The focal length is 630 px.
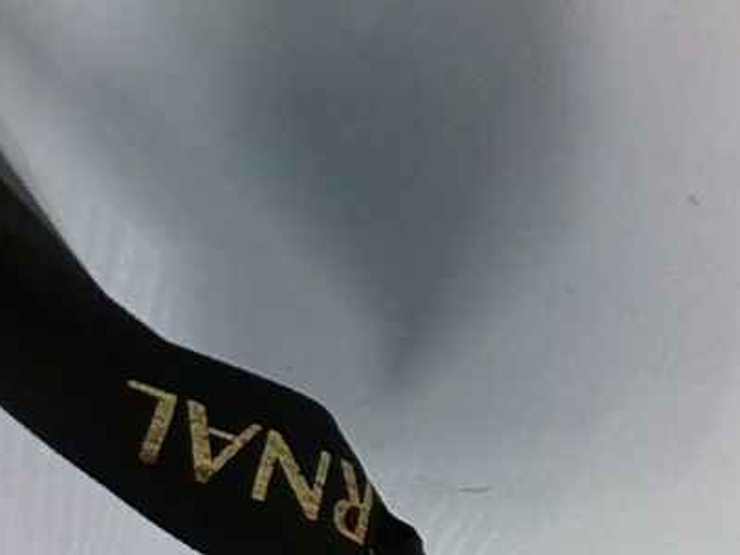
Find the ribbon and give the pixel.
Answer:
(220, 455)

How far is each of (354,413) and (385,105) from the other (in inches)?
2.34

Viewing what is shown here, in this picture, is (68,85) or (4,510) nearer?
(68,85)

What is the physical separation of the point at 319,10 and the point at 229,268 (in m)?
0.05

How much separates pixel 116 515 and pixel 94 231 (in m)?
0.07

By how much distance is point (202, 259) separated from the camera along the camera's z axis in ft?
0.38

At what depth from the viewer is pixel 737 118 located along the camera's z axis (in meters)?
0.11

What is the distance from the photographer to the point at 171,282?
118mm

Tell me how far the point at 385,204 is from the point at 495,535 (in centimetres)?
7.6

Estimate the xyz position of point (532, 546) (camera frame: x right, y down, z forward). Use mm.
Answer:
(36, 61, 131)

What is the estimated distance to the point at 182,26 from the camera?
0.11m

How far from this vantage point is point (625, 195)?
113 millimetres

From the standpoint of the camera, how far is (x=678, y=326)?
0.391 ft

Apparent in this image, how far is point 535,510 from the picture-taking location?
12.9 cm

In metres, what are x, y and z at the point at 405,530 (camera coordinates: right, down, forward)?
(0.005, 0.038, 0.091)

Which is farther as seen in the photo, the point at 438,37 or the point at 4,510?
the point at 4,510

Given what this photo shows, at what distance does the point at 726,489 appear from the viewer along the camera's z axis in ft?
0.42
